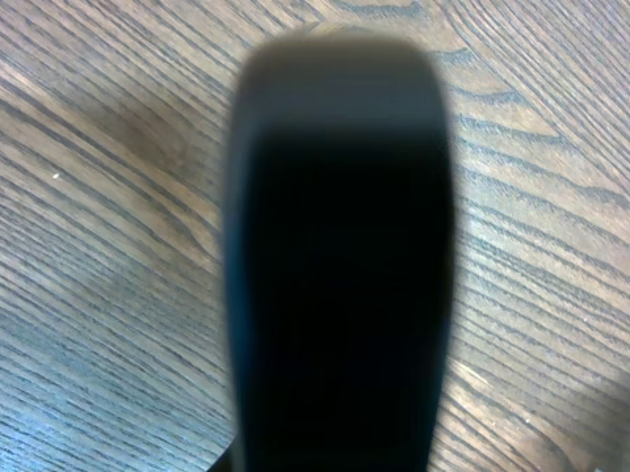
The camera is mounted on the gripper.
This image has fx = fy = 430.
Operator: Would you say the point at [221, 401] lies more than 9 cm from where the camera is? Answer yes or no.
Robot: Yes
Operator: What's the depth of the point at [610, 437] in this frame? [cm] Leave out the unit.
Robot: 21.8
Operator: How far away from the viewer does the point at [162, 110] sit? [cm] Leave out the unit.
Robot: 16.1
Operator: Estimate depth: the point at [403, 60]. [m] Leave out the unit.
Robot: 0.184
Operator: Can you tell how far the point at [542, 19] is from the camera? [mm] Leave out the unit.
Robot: 199
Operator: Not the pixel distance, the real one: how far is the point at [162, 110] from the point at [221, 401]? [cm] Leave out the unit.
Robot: 11.5
